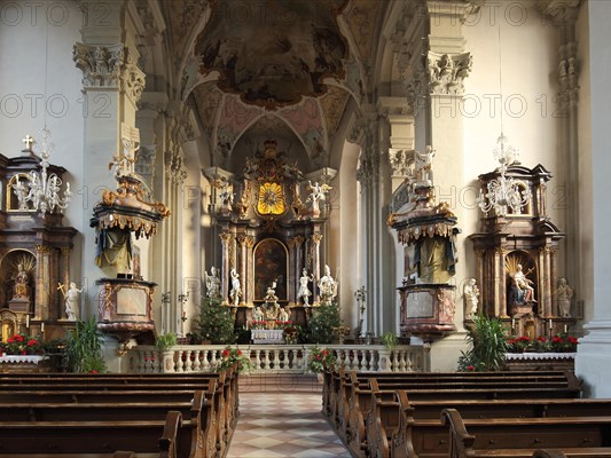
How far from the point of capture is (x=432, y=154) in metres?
12.4

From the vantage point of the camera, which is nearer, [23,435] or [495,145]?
[23,435]

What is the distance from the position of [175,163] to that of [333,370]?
1108 centimetres

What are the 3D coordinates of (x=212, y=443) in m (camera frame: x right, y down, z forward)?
(-0.85, 1.98, 6.43)

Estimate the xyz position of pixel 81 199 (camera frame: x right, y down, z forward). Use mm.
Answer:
(-4112, -538, 12834)

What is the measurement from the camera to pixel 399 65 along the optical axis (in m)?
15.8

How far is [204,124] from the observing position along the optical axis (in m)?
25.8

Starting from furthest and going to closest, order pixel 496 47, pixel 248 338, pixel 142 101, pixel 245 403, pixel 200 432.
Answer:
1. pixel 248 338
2. pixel 142 101
3. pixel 496 47
4. pixel 245 403
5. pixel 200 432

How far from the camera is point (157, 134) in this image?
57.5ft

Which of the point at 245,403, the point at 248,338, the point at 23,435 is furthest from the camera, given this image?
the point at 248,338

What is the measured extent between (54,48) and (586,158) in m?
10.5

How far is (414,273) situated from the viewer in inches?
502

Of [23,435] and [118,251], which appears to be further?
[118,251]

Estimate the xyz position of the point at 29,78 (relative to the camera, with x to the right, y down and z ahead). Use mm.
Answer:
(-5340, -2914, 13474)

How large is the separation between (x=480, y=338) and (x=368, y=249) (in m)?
9.15

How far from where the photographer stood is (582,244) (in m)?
13.6

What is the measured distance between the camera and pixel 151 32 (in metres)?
14.9

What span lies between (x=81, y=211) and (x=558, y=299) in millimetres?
9177

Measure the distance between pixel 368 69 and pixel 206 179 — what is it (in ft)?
31.8

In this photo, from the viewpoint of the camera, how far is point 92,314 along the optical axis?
474 inches

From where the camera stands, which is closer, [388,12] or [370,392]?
[370,392]

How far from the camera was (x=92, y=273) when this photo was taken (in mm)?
12106
